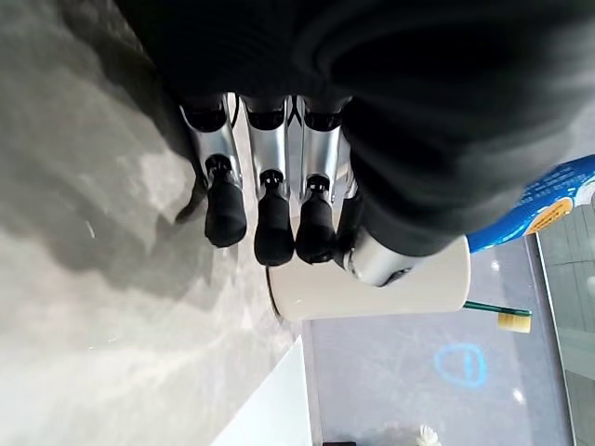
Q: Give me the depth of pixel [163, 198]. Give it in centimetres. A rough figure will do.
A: Around 9 cm
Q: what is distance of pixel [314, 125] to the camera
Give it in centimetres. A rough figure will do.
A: Around 11 cm
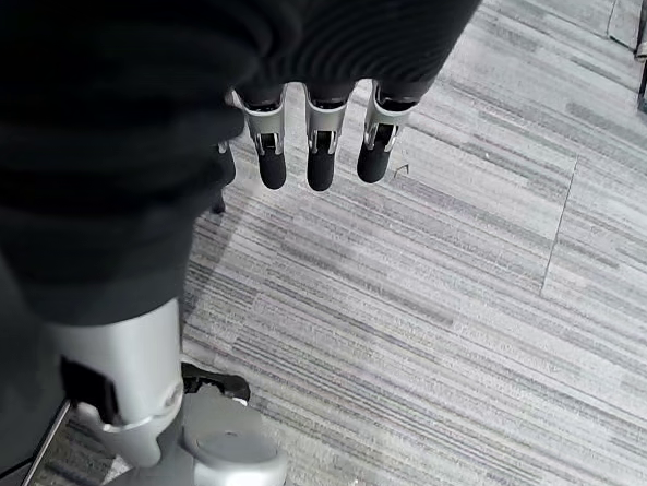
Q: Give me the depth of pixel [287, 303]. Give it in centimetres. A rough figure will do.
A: Around 54 cm
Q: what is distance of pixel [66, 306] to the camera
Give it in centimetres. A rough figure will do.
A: Around 6 cm
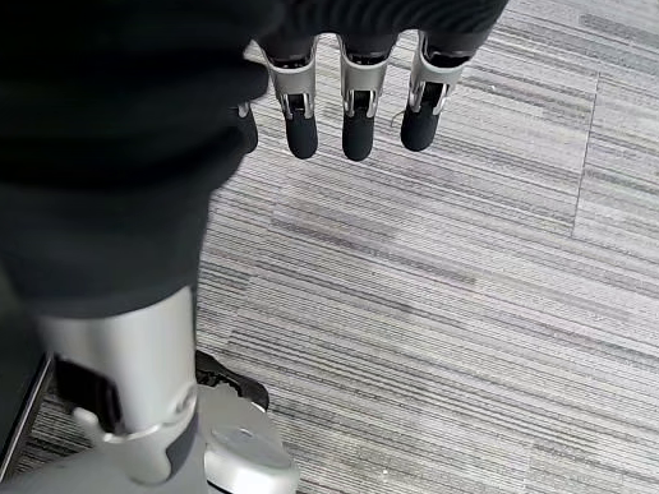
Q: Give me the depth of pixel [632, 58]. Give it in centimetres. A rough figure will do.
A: Around 66 cm
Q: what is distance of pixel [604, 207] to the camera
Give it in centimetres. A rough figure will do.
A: Around 61 cm
